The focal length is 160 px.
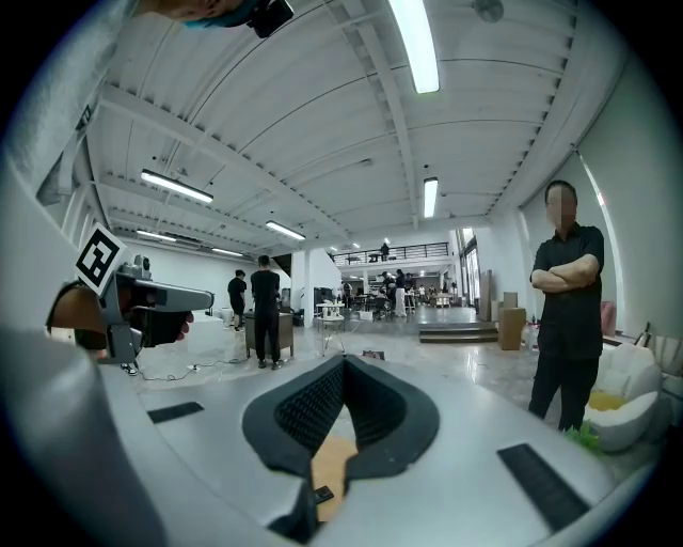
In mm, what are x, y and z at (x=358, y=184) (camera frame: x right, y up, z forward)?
(232, 1509, 2456)

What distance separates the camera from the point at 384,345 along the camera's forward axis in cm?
312.4

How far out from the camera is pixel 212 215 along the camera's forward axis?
112.03 inches

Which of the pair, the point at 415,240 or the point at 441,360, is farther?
the point at 415,240

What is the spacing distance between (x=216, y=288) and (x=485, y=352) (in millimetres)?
7577

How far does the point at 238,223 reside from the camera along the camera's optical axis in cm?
343.9

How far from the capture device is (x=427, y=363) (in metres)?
2.106

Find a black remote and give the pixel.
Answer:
(317,496)

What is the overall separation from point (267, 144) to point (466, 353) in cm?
427.5

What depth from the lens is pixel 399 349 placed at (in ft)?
9.234

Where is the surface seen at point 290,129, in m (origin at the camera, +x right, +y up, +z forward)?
(-0.589, 1.615, 1.381)

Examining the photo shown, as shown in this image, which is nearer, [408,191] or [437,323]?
[408,191]

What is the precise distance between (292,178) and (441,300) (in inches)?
238.99

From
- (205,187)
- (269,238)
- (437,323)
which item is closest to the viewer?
(205,187)

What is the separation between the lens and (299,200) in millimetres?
2720

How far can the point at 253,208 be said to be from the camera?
3.020 meters

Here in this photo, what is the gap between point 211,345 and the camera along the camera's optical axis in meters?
2.449

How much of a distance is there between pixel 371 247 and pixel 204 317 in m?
5.369
